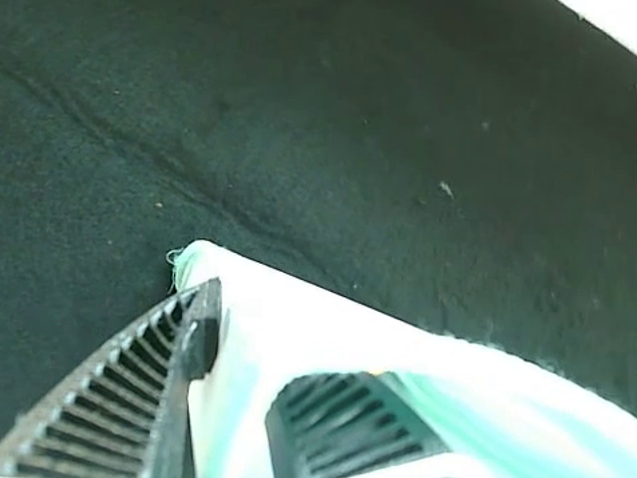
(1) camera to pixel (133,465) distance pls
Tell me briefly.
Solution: Close to 83 mm.
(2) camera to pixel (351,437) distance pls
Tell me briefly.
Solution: Close to 90 mm.
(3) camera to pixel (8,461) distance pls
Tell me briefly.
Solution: Close to 78 mm.
